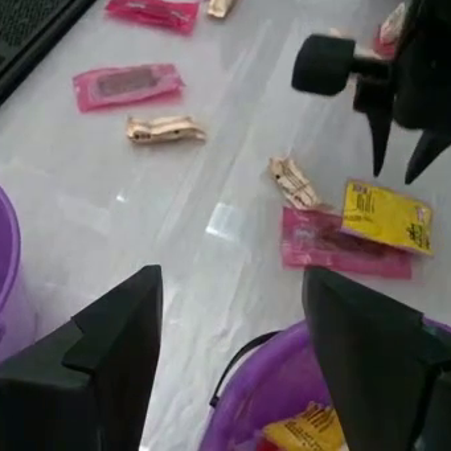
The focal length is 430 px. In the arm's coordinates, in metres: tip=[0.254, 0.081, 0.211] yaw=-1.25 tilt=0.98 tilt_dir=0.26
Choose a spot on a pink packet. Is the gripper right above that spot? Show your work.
Pink packet: pixel (315, 244)
Going straight down, the gripper lands at: (185, 436)
Gap right in the picture: about 0.107 m
Gap up in the picture: about 0.149 m
Picture right, in the arm's axes = (cos(yaw), sin(yaw)) = (cos(-1.25), sin(-1.25)) = (0.315, -0.949)
Picture up, in the arm's axes = (-sin(yaw), cos(yaw)) = (0.949, 0.315)
Move = gap right * picture right + gap up * picture up = 0.107 * (0.315, -0.949) + 0.149 * (0.949, 0.315) = (0.175, -0.055) m
Target = tip + move = (0.254, 0.081) + (0.175, -0.055) = (0.429, 0.026) m
Distance to move = sqrt(0.175^2 + (-0.055)^2) = 0.183 m
Lined up (within 0.02 m)? 0.183 >= 0.02, so no
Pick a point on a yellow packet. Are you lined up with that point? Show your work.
Yellow packet: pixel (385, 217)
Going straight down, the gripper lands at: (185, 436)
Gap right in the picture: about 0.171 m
Gap up in the picture: about 0.172 m
Picture right, in the arm's axes = (cos(yaw), sin(yaw)) = (cos(-1.25), sin(-1.25)) = (0.315, -0.949)
Picture up, in the arm's axes = (-sin(yaw), cos(yaw)) = (0.949, 0.315)
Move = gap right * picture right + gap up * picture up = 0.171 * (0.315, -0.949) + 0.172 * (0.949, 0.315) = (0.217, -0.108) m
Target = tip + move = (0.254, 0.081) + (0.217, -0.108) = (0.471, -0.027) m
Distance to move = sqrt(0.217^2 + (-0.108)^2) = 0.242 m
Lined up (within 0.02 m)? 0.242 >= 0.02, so no
